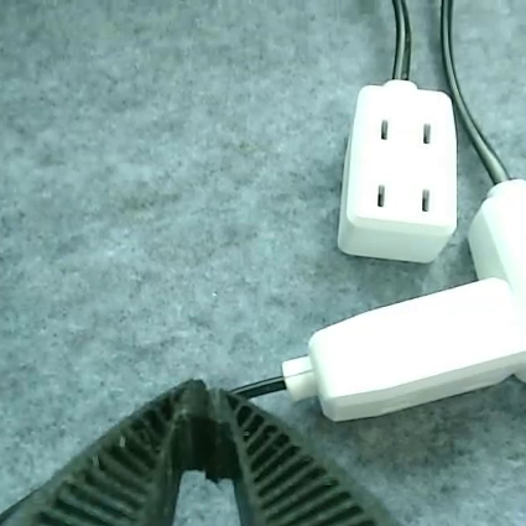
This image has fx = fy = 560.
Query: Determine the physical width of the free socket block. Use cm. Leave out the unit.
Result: 3.0
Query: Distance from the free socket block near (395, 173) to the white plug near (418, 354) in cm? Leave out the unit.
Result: 5.3
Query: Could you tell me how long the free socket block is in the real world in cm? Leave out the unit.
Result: 5.4
